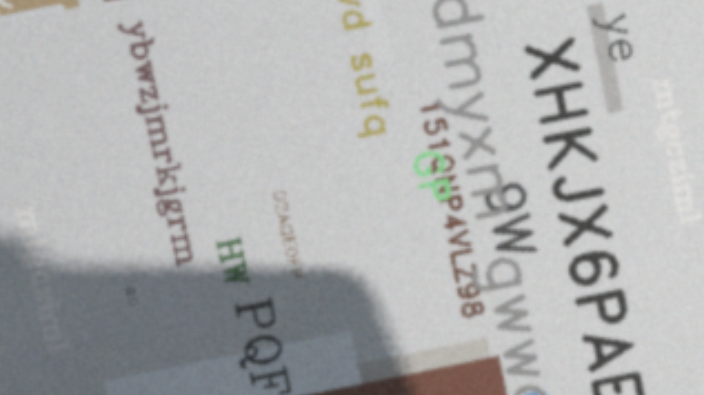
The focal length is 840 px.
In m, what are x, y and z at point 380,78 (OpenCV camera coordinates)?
(0.004, -0.017, 0.122)

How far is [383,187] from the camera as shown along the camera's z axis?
12.3 cm

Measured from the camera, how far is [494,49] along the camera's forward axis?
0.119 m

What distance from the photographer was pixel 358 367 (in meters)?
0.127

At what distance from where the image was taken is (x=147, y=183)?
0.128 m

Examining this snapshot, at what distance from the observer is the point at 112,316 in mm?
130

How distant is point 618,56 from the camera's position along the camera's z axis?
4.60 inches

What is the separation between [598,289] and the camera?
12.1cm

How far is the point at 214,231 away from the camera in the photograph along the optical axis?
0.417 ft

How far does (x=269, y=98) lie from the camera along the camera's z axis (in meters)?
0.124
